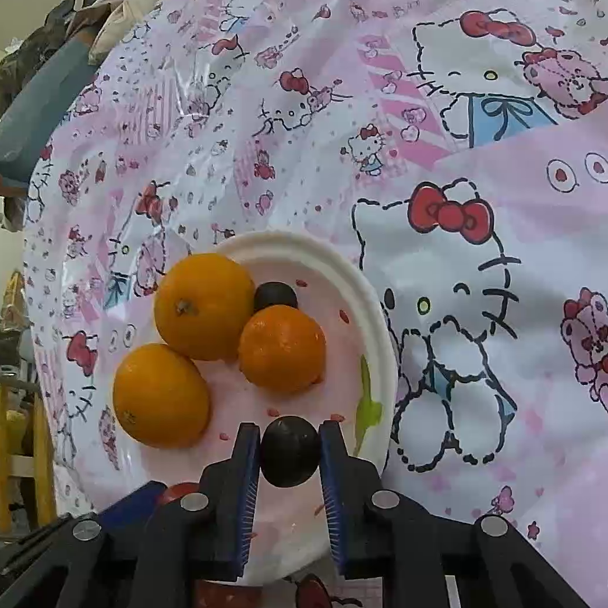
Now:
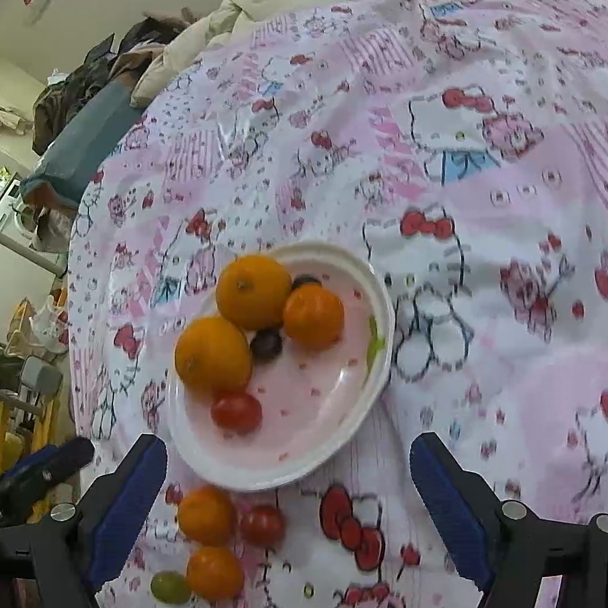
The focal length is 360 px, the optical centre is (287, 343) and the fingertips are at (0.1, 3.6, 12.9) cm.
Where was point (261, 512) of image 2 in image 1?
[229, 592]
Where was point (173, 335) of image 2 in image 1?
[121, 353]
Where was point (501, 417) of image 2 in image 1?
[534, 533]
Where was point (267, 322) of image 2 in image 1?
[223, 351]
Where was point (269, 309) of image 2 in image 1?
[222, 337]
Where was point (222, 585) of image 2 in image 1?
out of view
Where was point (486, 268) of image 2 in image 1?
[543, 297]
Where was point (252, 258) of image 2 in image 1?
[200, 261]
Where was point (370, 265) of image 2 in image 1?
[361, 275]
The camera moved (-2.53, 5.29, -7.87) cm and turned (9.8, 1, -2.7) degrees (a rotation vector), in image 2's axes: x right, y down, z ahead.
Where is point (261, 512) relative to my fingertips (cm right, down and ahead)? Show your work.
Same point in image 1: (229, 592)
Lens distortion: too large to triangulate
Depth: about 21.6 cm
Right of the camera: about -1.7 cm
Down from the camera: about 11.1 cm
Offset = (right, down, depth) - fingertips = (-1.7, 11.1, 21.6) - (0.1, 3.6, 12.9) = (-1.8, 7.5, 8.7) cm
Between the fingers? no
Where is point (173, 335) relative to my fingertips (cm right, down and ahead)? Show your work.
Same point in image 1: (121, 353)
Lens distortion: large, but it has little effect on this depth
Corrected for the turn = (121, 353) rotated by (-9.8, -1, 2.7) degrees = (108, 408)
Shift in y = 408 - 335 = 73 px
Pixels from centre = 408 - 343 = 65 px
Depth = (focal length * move down - pixels from centre * move ahead) / shift = (360 * 5.29 - 65 * (-7.87)) / 73 = (1904.4 - (-511.55)) / 73 = 2415.95 / 73 = 33.1 cm
Right of the camera: about -10.8 cm
Down from the camera: about -0.8 cm
Offset = (right, down, depth) - fingertips = (-10.8, -0.8, 33.1) - (0.1, 3.6, 12.9) = (-10.9, -4.4, 20.2) cm
Between the fingers? no
